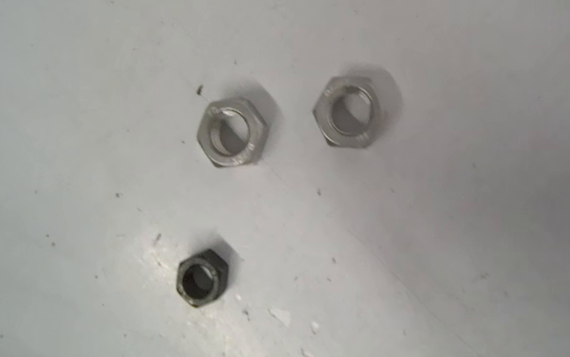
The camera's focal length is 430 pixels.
Input: The spot at column 36, row 89 or the spot at column 403, row 6: which one is nearer the camera?
Output: spot at column 403, row 6
Input: Camera distance of the spot at column 197, row 179, in cm? Digits only.
Output: 17.6
Input: Compute the norm of the vector from the spot at column 416, row 94 to the spot at column 197, row 179. Use cm. Digits only.
Output: 9.1
Input: Is the spot at column 416, row 94 in excess of 20 cm from the lens?
Output: No.
Input: So how far away from us is the spot at column 260, row 17 in this picture, in cm? Digits only.
Output: 16.6
Input: Estimate the camera's range to the spot at column 498, row 64. Use cm. Digits only.
Output: 14.8
Input: What is the depth value of the spot at column 446, row 140, in cm? Digits only.
Output: 15.3
